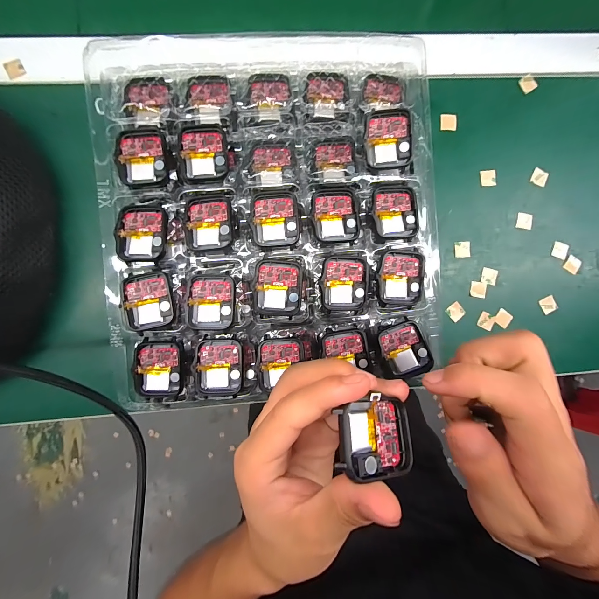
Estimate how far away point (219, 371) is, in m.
0.210
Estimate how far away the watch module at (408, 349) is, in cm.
22.3
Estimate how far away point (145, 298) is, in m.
0.207
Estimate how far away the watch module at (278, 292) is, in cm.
21.6
